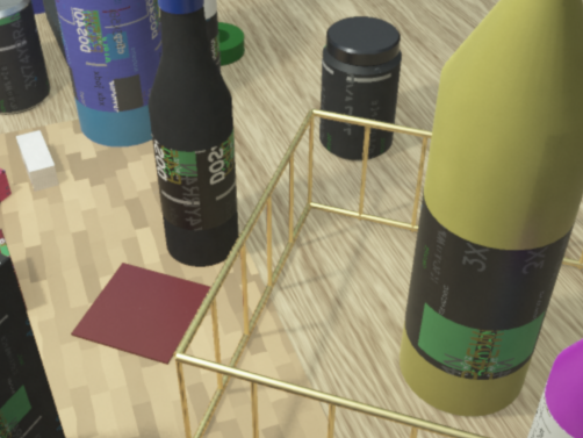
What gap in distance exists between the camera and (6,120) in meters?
0.805

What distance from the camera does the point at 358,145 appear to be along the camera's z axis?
0.741 metres

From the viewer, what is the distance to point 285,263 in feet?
2.141

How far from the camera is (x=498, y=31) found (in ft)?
1.296

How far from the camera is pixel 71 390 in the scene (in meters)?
0.563

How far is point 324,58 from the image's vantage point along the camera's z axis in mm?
709

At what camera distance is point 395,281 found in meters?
0.645

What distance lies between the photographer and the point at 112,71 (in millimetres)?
715

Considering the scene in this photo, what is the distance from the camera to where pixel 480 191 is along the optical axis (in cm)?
42.7
